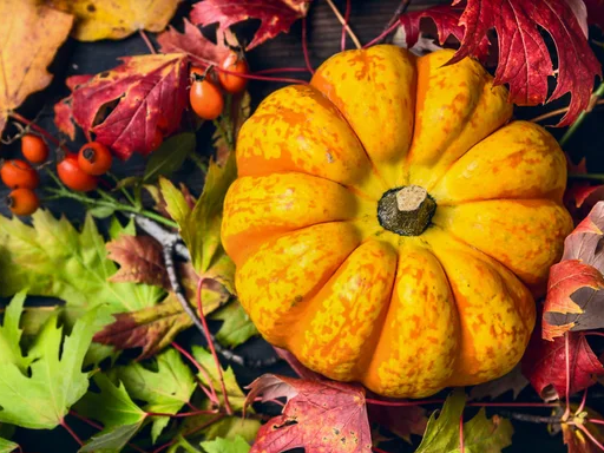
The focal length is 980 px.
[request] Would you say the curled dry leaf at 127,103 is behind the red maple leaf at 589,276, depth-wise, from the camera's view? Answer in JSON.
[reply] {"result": true}
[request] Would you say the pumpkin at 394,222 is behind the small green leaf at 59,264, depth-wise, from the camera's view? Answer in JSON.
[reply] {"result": false}
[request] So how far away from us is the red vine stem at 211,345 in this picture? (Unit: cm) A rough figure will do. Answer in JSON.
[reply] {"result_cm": 46}
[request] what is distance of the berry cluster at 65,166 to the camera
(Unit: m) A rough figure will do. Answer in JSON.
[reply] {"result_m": 0.46}
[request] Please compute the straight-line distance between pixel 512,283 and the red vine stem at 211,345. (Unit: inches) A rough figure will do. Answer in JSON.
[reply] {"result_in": 6}
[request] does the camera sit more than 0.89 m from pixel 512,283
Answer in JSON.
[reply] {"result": false}
